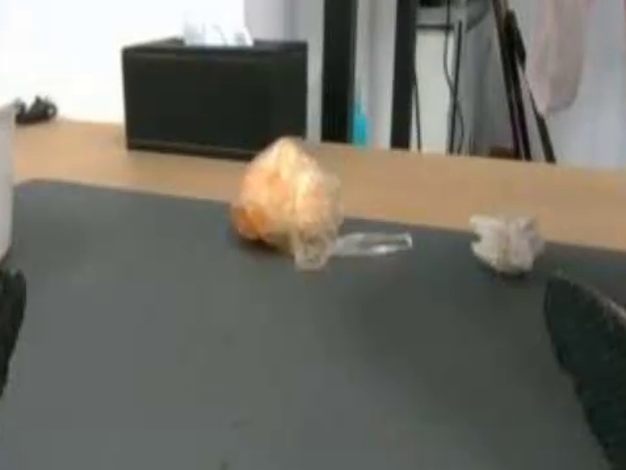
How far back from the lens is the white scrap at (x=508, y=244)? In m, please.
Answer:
about 0.446m
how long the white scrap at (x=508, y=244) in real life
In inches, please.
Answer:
about 1.9in
